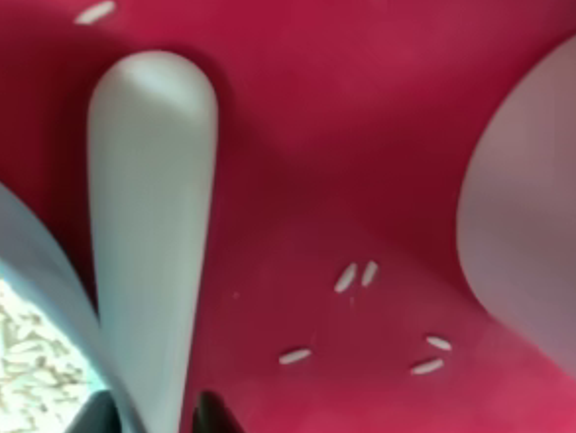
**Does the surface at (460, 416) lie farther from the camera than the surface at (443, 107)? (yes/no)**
yes

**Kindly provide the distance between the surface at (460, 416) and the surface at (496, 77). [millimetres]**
81 mm

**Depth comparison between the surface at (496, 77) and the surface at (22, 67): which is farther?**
the surface at (496, 77)

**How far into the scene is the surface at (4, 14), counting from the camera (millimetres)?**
97 mm

